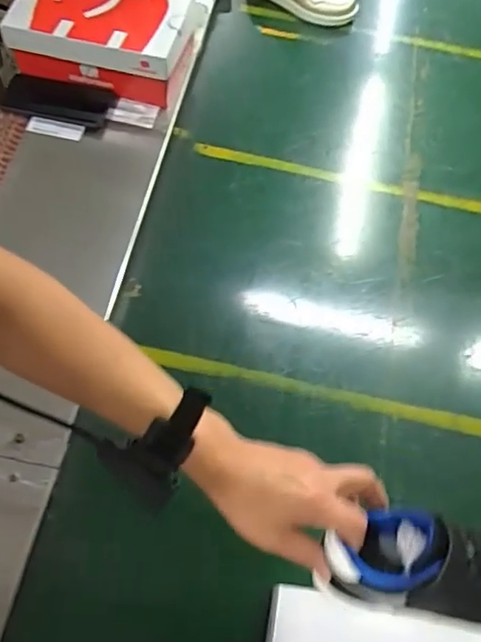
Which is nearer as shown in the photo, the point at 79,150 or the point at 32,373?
the point at 32,373

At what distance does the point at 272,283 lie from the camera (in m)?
0.83

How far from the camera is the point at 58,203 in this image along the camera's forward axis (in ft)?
2.77

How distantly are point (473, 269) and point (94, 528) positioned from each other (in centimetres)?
61.6

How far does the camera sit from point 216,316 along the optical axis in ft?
2.52

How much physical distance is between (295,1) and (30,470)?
86.2cm

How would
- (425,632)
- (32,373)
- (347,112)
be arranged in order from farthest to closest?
1. (347,112)
2. (425,632)
3. (32,373)

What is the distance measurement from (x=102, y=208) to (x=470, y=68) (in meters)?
0.69

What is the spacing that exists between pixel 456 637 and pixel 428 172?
26.12 inches

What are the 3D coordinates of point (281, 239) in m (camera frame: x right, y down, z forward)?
(0.059, -0.116, 0.809)

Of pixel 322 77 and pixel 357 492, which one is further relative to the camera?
pixel 322 77

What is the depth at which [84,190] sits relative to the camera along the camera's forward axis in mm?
845

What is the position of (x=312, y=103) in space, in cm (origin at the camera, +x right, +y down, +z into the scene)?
(12.3, -36.8, 96.5)

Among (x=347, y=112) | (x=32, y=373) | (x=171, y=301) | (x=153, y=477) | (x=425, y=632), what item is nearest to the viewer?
(x=32, y=373)

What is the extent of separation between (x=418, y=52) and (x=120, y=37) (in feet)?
1.68

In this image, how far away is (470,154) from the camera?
989 millimetres

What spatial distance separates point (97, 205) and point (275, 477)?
558mm

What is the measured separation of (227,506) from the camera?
0.43 m

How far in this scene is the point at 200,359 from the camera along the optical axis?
2.376 ft

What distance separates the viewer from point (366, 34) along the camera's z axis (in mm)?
1001

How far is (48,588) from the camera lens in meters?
0.62

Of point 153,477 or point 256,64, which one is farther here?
point 256,64

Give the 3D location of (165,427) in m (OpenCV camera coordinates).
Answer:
(-0.056, 0.079, 0.424)
